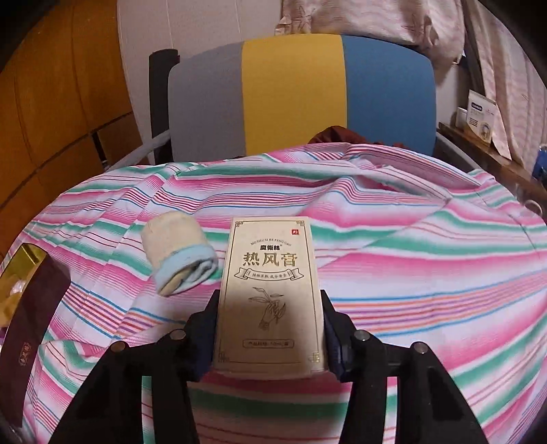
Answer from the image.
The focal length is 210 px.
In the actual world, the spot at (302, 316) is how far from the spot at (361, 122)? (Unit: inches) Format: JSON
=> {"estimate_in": 28.8}
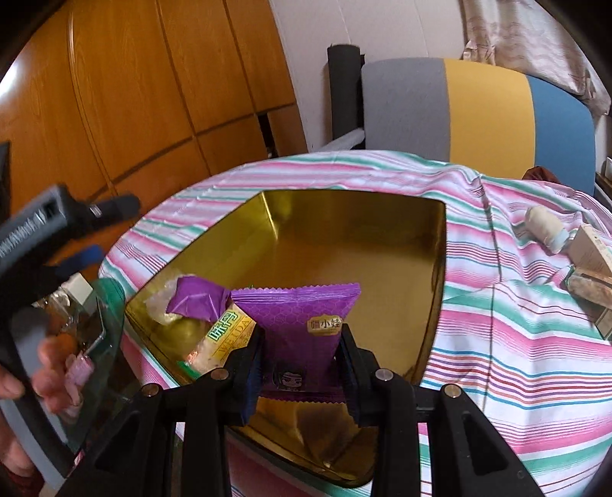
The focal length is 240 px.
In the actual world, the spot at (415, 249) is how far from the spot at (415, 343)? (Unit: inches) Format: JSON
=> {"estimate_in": 4.8}
